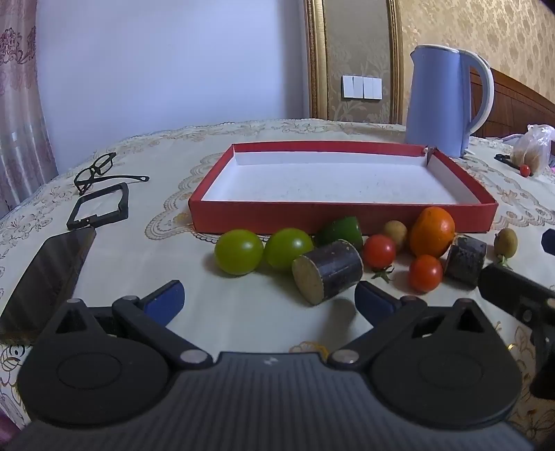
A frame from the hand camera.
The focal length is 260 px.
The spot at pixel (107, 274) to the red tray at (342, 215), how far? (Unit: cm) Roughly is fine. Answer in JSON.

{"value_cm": 21}

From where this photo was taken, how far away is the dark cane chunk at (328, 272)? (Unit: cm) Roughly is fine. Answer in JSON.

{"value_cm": 15}

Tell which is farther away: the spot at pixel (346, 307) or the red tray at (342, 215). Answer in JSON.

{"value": "red tray at (342, 215)"}

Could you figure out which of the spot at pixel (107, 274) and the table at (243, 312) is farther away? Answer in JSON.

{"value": "spot at pixel (107, 274)"}

